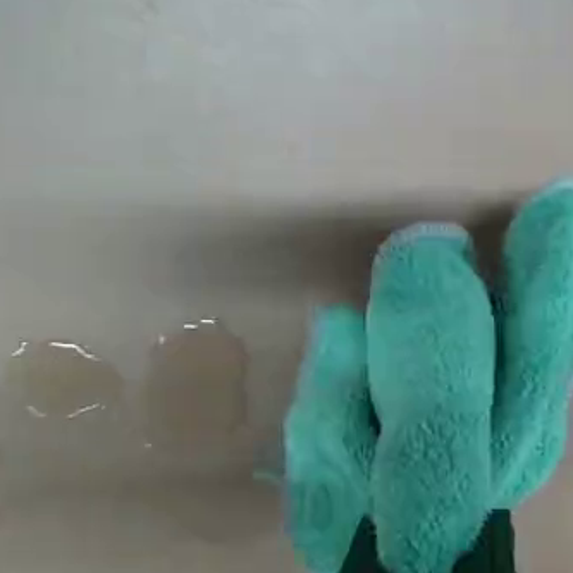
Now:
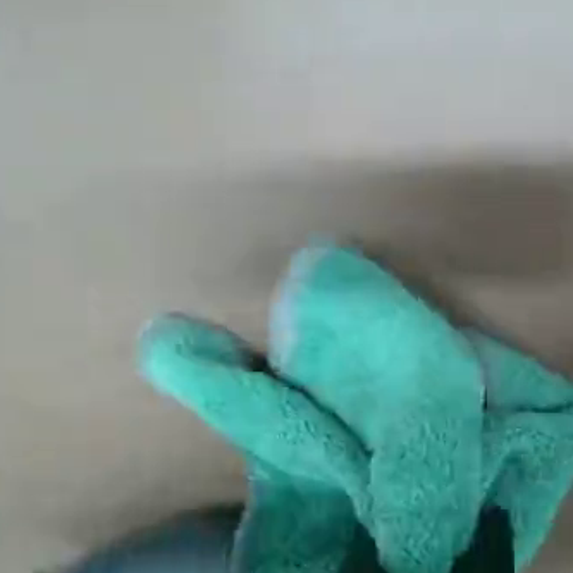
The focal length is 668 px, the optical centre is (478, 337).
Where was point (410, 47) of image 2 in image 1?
out of view
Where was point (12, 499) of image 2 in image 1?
out of view
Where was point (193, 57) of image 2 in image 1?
out of view
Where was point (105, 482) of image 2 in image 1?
out of view
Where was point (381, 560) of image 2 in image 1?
on the gripper
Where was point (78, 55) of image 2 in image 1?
out of view
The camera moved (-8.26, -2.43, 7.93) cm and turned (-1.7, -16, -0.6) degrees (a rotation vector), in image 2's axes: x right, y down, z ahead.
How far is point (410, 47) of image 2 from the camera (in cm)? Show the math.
Match in image 1: out of view, so can't triangulate
Depth by eye ≈ 15.6 cm
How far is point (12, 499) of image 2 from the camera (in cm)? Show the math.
Match in image 1: out of view, so can't triangulate
Depth by eye ≈ 20.4 cm
